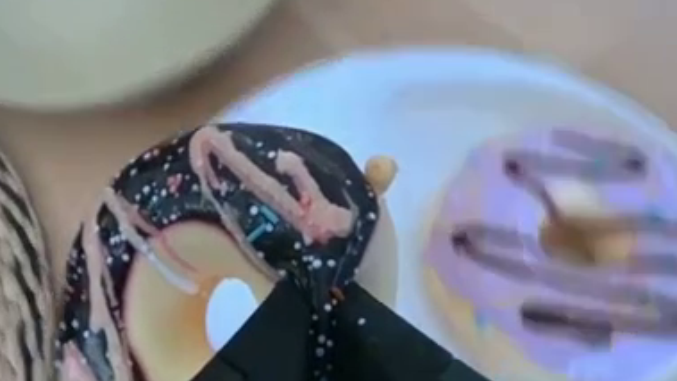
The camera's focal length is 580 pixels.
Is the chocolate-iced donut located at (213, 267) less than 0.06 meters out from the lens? No
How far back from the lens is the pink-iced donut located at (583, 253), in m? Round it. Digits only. 0.17
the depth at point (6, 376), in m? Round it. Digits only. 0.19
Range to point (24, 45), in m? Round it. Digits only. 0.27
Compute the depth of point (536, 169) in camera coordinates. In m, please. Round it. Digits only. 0.18
